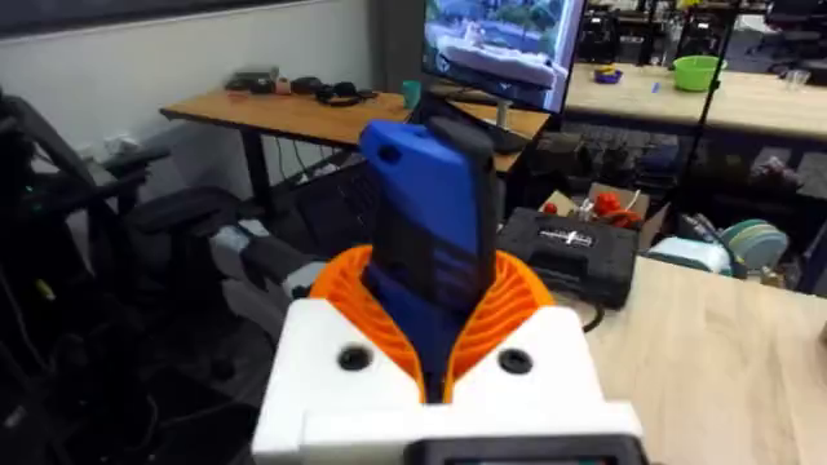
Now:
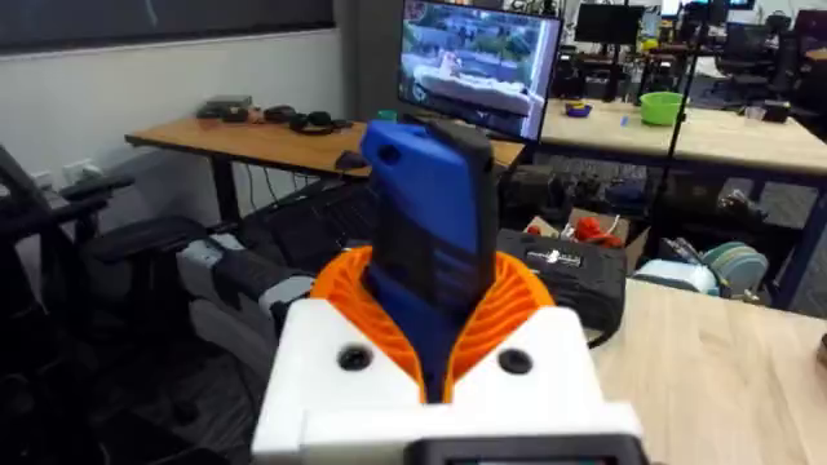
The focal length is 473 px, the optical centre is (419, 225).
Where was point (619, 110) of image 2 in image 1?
[651, 75]
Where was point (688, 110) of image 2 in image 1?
[723, 75]
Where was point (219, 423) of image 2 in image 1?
[254, 381]
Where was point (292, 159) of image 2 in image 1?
[318, 131]
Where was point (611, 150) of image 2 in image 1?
[640, 119]
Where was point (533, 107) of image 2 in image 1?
[556, 80]
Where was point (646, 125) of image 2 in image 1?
[679, 91]
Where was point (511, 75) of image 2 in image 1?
[534, 46]
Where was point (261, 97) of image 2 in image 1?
[289, 67]
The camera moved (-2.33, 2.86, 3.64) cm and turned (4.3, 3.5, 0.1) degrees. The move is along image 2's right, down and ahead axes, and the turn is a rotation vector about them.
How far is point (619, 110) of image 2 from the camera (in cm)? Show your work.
Same point in image 1: (651, 75)
Lens distortion: small
With the camera's turn undone = (651, 75) rotated by (-4.3, -3.5, -0.1) degrees = (612, 116)
Disparity in x = 612 - 619 = -7 px, too small to triangulate
Depth ≈ 268.4 cm
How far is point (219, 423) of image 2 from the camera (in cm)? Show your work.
Same point in image 1: (254, 381)
Lens distortion: small
With the camera's turn undone = (254, 381) rotated by (-4.3, -3.5, -0.1) degrees = (216, 426)
Disparity in x = 216 - 219 = -3 px, too small to triangulate
Depth ≈ 182.3 cm
